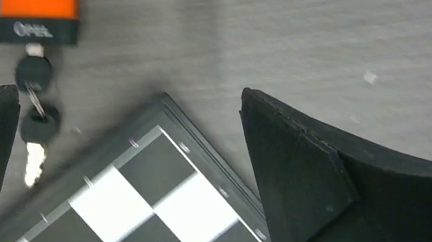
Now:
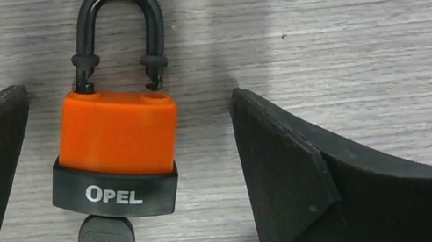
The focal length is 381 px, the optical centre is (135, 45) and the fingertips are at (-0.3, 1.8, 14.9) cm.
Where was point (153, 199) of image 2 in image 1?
[60, 35]
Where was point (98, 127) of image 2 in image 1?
out of view
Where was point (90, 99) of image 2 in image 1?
out of view
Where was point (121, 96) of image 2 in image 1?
out of view
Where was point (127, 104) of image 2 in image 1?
out of view
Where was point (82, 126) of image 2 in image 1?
out of view
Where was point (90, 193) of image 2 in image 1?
[17, 30]
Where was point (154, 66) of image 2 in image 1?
out of view
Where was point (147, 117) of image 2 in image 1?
out of view
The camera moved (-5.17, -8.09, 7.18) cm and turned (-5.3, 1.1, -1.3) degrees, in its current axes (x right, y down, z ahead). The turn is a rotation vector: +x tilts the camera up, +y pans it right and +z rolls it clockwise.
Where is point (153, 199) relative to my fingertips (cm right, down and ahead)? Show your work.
Match in image 1: (60, 35)
Lens distortion: small
Corrected for the turn = (60, 35) rotated by (5.3, -1.1, 1.3) degrees = (52, -2)
Disparity in y = -2 - 199 = -201 px
Pixels from centre = -2 - 45 = -47 px
Depth = (focal length × move down - pixels from centre × move ahead) / disparity = (381 × (-8.09) - (-47) × 7.18) / (-201) = (-3082.29 - (-337.46)) / (-201) = -2744.83 / (-201) = 13.7 cm
Right of the camera = (x - centre x) × depth / focal length = (153 - 135) × 13.7 / 381 = 0.6 cm
Down from the camera = (y - centre y) × depth / focal length = (199 - 45) × 13.7 / 381 = 5.5 cm
Offset = (right, down, depth) - fingertips = (0.6, 5.5, 13.7) - (-0.3, 1.8, 14.9) = (0.9, 3.7, -1.2) cm
Between the fingers? maybe
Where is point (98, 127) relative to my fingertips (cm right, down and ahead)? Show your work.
Match in image 1: out of view, so can't triangulate
Depth ≈ 13.3 cm
Right of the camera = (x - centre x) × depth / focal length = (98 - 135) × 13.3 / 381 = -1.3 cm
Down from the camera = (y - centre y) × depth / focal length = (127 - 45) × 13.3 / 381 = 2.9 cm
Offset = (right, down, depth) - fingertips = (-1.3, 2.9, 13.3) - (-0.3, 1.8, 14.9) = (-1.0, 1.1, -1.6) cm
Between the fingers? yes
